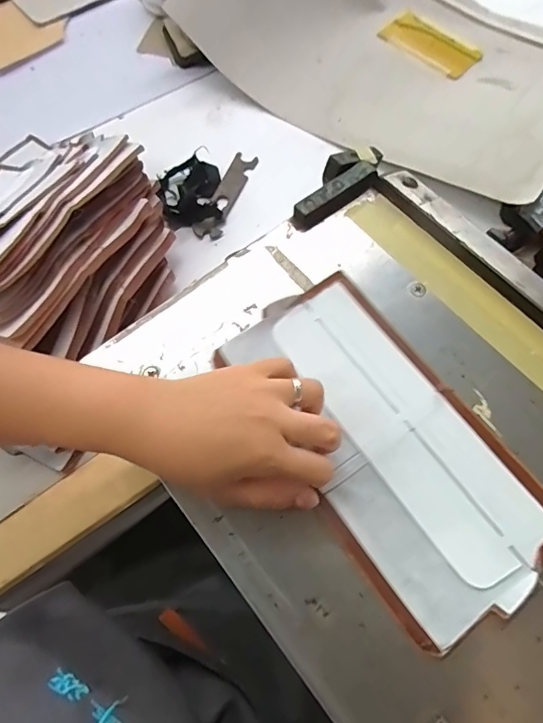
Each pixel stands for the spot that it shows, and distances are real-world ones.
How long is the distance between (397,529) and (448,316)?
16.2cm

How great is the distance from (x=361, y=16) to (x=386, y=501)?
698 millimetres

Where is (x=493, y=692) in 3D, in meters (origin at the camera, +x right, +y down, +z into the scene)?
(0.122, 0.183, 0.268)

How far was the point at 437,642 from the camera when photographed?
0.27 m

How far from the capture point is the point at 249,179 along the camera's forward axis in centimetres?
56.9

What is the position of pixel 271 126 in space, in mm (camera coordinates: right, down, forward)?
(0, -312, 602)

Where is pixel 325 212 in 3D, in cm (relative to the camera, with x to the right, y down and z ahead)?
(4.5, -12.4, 38.2)

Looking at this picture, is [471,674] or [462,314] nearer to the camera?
[471,674]

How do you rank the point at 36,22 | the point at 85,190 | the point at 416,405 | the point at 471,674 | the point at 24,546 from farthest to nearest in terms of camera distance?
the point at 36,22 → the point at 85,190 → the point at 24,546 → the point at 416,405 → the point at 471,674

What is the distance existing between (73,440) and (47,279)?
0.662 ft

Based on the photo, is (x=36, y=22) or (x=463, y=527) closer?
(x=463, y=527)

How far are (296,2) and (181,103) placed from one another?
0.23 metres

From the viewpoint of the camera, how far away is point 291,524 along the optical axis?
296mm

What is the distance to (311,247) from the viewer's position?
376mm

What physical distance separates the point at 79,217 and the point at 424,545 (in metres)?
0.40

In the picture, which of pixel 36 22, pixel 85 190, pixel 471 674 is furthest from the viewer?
pixel 36 22

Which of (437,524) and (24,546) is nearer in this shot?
(437,524)

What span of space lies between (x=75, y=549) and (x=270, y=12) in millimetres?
744

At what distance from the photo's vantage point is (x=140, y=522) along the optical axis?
49.7 centimetres

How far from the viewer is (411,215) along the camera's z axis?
38.0 centimetres

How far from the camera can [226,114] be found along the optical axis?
0.62m

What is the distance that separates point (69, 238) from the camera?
42.7 centimetres

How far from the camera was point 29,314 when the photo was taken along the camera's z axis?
15.56 inches
